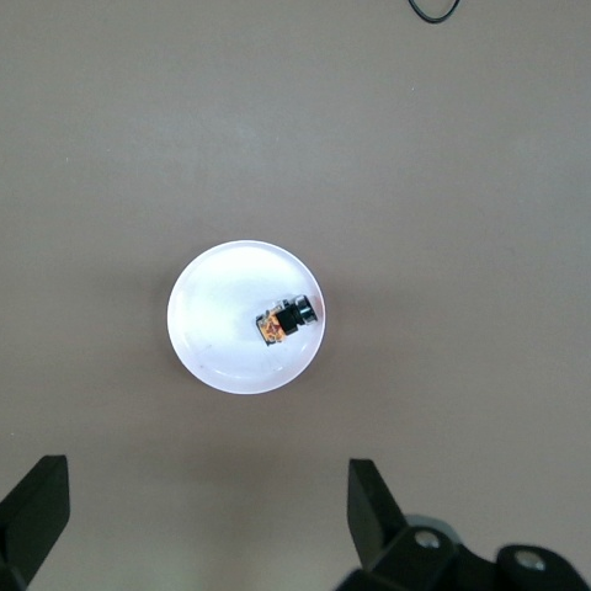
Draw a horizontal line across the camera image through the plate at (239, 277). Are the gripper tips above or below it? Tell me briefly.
In the camera image, the gripper tips are below the plate at (239, 277).
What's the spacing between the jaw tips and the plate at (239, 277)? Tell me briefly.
About 41.0 centimetres straight-line.
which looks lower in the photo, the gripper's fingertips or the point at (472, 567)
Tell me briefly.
In the photo, the point at (472, 567) appears lower than the gripper's fingertips.
